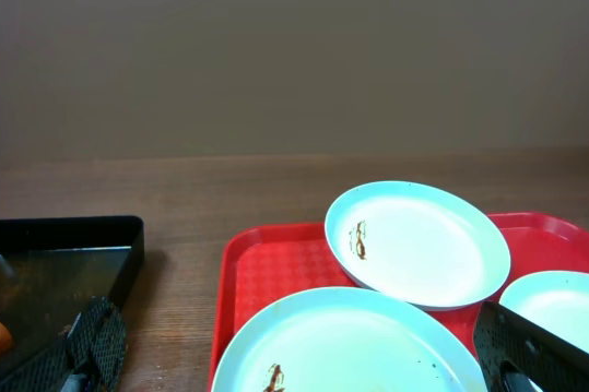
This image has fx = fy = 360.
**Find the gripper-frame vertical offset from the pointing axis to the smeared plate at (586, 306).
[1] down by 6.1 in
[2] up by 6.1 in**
[1] down by 6.1 in

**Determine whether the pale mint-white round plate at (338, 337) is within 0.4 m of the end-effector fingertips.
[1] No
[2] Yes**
[2] Yes

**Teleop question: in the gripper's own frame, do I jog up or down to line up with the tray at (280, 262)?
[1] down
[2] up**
[1] down

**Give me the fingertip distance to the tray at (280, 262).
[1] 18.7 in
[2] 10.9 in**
[2] 10.9 in

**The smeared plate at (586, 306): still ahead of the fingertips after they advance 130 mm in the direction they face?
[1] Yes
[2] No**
[1] Yes

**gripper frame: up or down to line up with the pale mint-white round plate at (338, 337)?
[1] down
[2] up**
[1] down

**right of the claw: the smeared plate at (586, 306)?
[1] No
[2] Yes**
[2] Yes

